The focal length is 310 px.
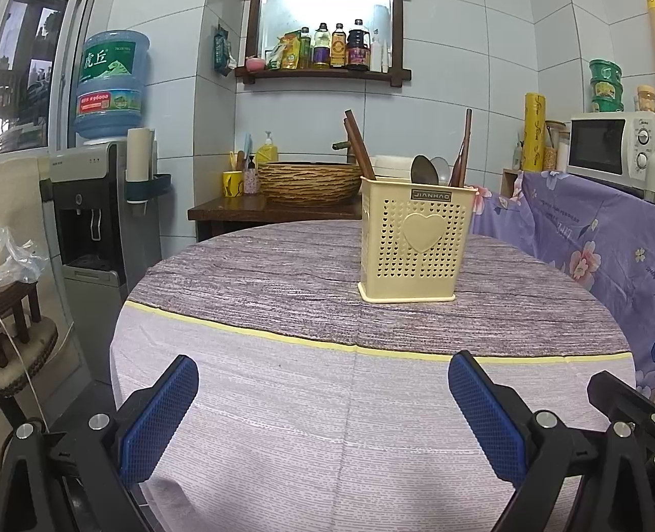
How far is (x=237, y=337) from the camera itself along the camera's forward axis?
1.016 feet

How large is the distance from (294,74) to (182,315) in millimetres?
1201

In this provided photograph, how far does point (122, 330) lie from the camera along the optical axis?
0.972 feet

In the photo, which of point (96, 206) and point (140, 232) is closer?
point (96, 206)

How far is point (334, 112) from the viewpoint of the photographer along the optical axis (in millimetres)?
1257

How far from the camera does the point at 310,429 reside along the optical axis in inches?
8.00

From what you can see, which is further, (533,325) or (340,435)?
(533,325)

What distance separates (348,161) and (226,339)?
1.113 metres

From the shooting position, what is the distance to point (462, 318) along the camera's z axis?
0.360 metres

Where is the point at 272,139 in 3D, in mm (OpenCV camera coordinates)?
(-245, -571, 1313)

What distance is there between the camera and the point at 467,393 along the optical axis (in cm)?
9.3

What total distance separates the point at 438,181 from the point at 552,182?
85.4 centimetres

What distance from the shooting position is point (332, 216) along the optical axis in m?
0.941

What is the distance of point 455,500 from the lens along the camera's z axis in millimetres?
140

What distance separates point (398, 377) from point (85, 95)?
1.131 meters

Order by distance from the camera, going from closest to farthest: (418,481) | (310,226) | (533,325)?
(418,481) → (533,325) → (310,226)

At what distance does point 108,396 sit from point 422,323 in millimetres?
1270

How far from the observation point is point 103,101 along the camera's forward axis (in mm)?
691

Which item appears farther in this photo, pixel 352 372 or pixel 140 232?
pixel 140 232

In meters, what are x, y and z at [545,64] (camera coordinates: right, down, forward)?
(1.062, -0.977, 0.991)

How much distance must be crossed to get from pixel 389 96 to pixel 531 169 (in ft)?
2.277

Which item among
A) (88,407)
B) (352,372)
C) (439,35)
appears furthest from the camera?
(439,35)

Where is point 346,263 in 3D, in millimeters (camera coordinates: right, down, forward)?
(31, -3, 521)
